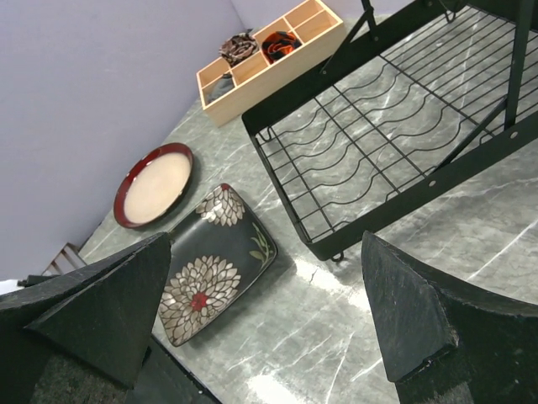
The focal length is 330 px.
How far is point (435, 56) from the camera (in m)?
0.518
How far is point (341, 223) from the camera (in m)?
0.437
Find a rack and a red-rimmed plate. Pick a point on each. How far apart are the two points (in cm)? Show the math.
Rack: at (419, 103), depth ≈ 48.0 cm
Red-rimmed plate: at (131, 222), depth ≈ 63.7 cm
Offset in the image plane ≈ 52.3 cm
Depth offset = 63.7 - 48.0 = 15.7 cm
Total distance = sqrt(offset in the image plane^2 + depth offset^2) = sqrt(52.3^2 + 15.7^2) = 54.6 cm
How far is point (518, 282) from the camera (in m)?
0.318
